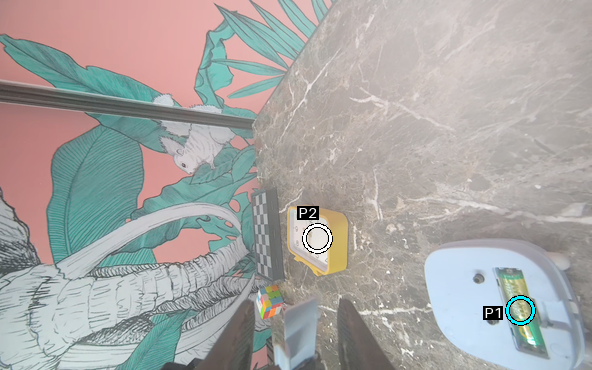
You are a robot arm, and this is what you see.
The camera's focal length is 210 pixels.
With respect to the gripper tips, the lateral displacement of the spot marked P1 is 17 cm right.
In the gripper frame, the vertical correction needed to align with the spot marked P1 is 6 cm down.
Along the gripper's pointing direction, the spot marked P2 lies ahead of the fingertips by 25 cm.
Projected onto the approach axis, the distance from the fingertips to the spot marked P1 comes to 4 cm.
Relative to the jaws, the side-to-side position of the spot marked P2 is 4 cm right.
